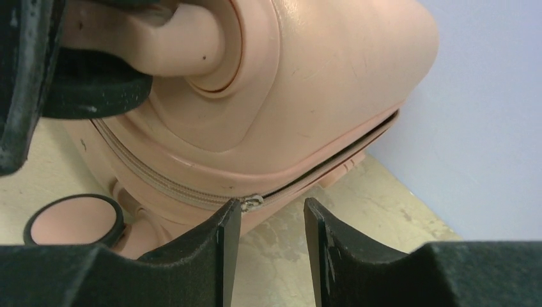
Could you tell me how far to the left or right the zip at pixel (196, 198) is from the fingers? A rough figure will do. Left by 4 cm.
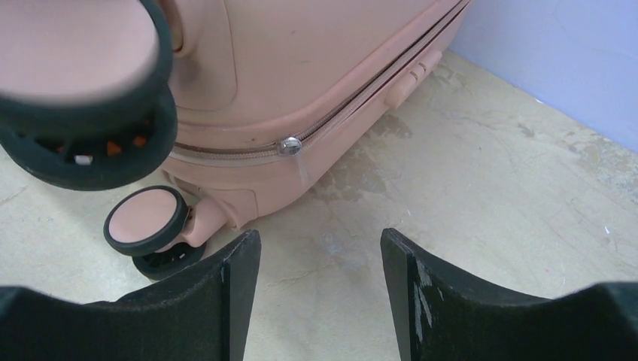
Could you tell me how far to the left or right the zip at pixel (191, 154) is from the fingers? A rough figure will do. Left by 8 cm.
